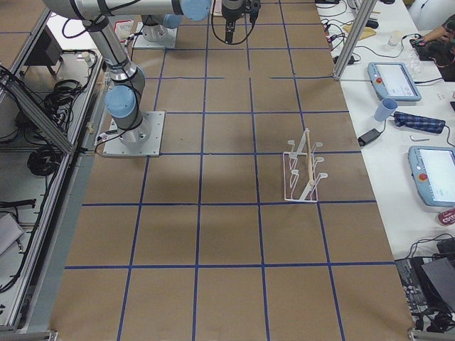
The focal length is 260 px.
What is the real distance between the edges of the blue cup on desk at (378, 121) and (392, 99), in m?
0.12
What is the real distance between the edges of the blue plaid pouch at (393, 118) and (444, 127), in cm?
24.1
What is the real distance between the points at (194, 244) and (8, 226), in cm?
140.9
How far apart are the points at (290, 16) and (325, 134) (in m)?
0.95
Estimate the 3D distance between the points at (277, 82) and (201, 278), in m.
1.03
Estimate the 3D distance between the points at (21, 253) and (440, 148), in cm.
238.5
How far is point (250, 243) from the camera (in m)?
0.98
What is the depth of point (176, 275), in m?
0.93
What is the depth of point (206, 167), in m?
1.15
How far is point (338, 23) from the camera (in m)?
1.77
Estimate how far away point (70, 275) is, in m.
0.93
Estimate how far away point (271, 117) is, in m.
1.28
